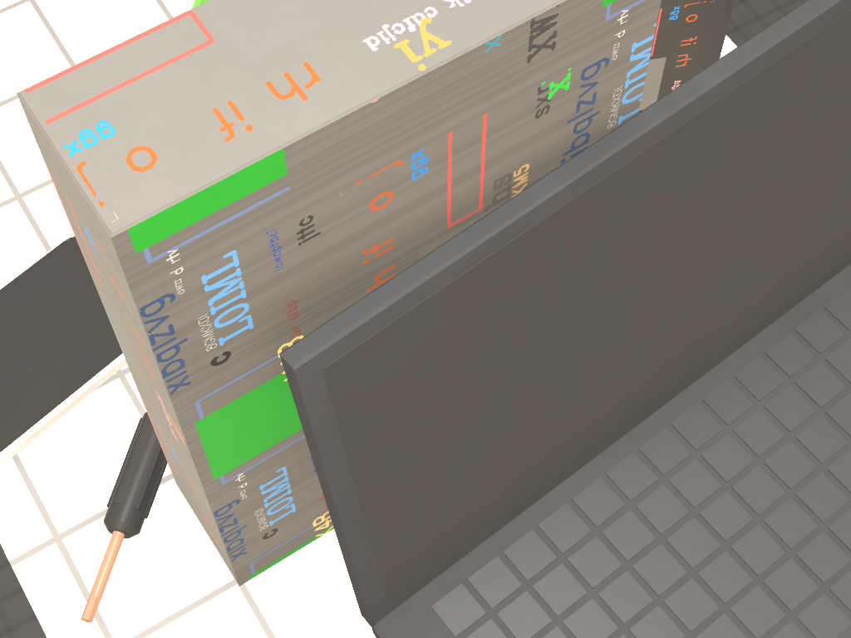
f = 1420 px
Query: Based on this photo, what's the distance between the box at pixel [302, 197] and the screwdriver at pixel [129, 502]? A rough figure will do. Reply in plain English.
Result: The box at pixel [302, 197] and the screwdriver at pixel [129, 502] sit about 25 cm from each other.
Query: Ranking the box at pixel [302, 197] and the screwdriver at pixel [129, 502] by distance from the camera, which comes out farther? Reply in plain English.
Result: In terms of distance to the camera, between the box at pixel [302, 197] and the screwdriver at pixel [129, 502] the larger belongs to the screwdriver.
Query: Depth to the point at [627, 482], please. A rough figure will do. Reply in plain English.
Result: As far as I can tell, the point at [627, 482] is 61 cm from the camera.
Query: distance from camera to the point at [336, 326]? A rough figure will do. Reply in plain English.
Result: As far as I can tell, the point at [336, 326] is 43 cm from the camera.
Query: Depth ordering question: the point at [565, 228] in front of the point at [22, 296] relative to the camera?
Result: Yes.
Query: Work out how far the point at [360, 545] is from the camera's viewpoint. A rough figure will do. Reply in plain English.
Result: The point at [360, 545] is at a depth of 52 cm.
